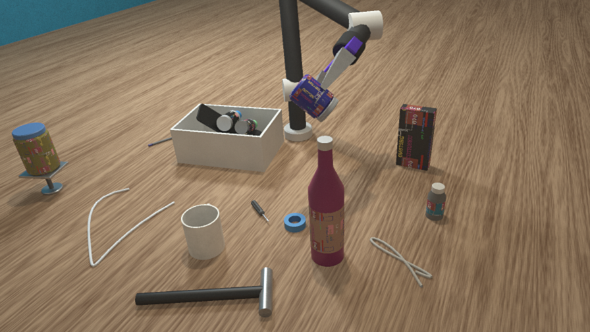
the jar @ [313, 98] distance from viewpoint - 0.99 metres.
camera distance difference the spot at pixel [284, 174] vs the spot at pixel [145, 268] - 0.31 metres.
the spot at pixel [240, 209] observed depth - 1.16 metres.
